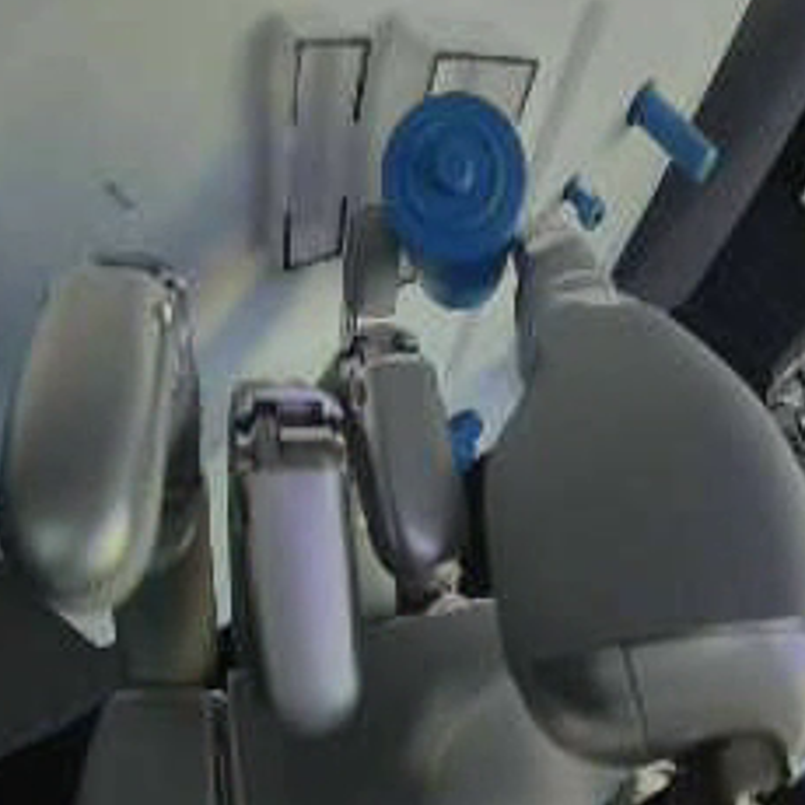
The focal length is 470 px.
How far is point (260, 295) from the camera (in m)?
0.14
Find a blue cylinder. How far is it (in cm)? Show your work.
Location: (687, 145)
Endpoints: (634, 97), (713, 171)
Apparent size = sqrt((713 - 634)^2 + (171 - 97)^2) = 108 px
Physical size: about 4.5 cm
Depth = focal length * physical size / apparent size = 470 * 4.5 / 108 = 19.6 cm
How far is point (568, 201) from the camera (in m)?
0.21
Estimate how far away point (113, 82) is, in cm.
7.8
